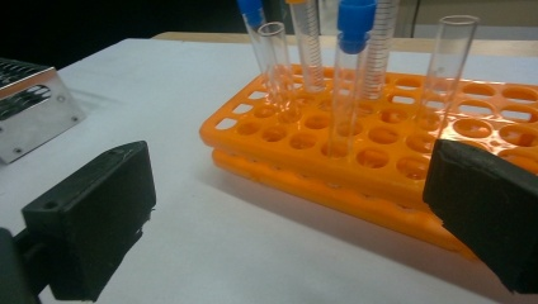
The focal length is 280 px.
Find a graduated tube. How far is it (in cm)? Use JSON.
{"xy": [272, 31], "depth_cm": 15.9}
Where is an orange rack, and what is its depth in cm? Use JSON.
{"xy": [367, 184], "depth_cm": 15.2}
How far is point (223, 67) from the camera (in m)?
0.424
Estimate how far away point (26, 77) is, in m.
0.314
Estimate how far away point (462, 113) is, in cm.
17.7
